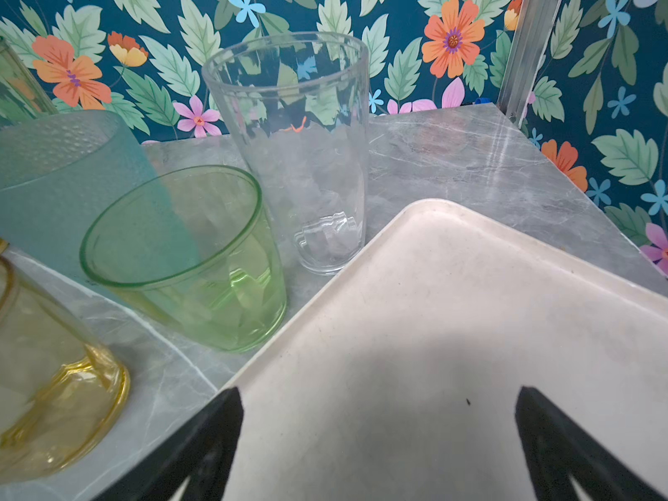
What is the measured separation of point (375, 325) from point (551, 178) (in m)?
0.239

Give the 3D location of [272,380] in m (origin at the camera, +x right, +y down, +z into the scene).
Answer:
(-0.037, 0.077, 0.188)

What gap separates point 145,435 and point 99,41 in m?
0.423

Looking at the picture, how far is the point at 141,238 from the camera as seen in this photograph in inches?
7.24

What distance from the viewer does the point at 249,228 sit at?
0.490ft

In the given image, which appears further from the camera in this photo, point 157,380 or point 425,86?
point 425,86

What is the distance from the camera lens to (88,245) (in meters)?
0.153

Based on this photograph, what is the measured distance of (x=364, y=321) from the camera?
0.663ft

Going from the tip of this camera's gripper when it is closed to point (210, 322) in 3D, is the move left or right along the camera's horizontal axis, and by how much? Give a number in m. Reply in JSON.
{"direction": "left", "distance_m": 0.080}

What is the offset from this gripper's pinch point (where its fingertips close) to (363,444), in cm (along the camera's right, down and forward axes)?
(0.3, 5.2, 6.1)

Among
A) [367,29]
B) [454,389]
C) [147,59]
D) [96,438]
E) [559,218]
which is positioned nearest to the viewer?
[454,389]

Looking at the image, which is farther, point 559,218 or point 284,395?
point 559,218

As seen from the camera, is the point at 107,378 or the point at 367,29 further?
the point at 367,29

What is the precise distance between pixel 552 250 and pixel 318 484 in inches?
8.41

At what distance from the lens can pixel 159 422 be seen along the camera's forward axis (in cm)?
18.6

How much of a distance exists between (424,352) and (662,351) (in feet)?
0.490

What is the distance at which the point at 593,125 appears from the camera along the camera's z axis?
28.7 centimetres

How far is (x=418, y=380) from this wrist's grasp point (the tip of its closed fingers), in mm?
89

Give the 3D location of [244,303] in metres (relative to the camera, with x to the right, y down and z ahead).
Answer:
(-0.049, 0.028, 0.171)

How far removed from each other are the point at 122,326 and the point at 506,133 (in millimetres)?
429

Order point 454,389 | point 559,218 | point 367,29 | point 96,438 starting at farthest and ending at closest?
1. point 367,29
2. point 559,218
3. point 96,438
4. point 454,389

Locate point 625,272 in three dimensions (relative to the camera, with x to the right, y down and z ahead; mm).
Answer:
(226, 17, 188)

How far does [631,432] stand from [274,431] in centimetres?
19.5

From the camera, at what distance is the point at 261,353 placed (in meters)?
0.191

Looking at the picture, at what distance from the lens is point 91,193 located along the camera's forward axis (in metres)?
0.165

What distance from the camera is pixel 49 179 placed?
6.00 inches

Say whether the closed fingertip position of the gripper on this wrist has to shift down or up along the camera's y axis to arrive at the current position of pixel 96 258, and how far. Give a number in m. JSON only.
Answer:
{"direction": "up", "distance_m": 0.044}
